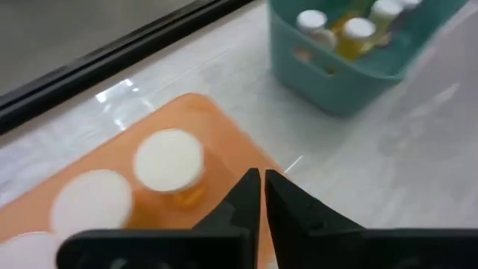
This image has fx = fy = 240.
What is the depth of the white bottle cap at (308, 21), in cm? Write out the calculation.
True span ≈ 3.0 cm
Edges: (296, 21), (326, 21)
Span in pixels = 326 - 296 = 30 px
Distance from the camera = focal length · true span / span in pixels = 240 · 3.0 / 30 = 24.0 cm
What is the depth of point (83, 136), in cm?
24.7
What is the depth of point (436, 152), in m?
0.25
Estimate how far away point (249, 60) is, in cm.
29.9
